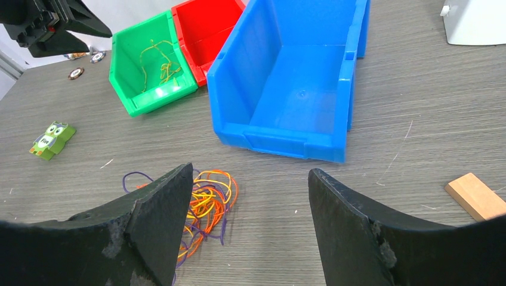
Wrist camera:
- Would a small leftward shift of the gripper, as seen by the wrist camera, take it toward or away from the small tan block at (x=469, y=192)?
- away from
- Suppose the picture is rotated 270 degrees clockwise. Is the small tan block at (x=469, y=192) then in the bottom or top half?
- top
